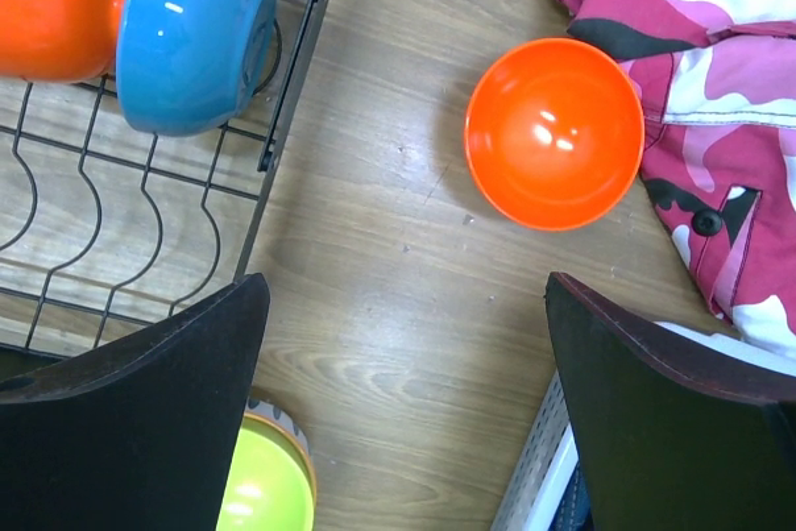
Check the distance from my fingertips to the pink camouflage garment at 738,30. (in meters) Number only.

0.271

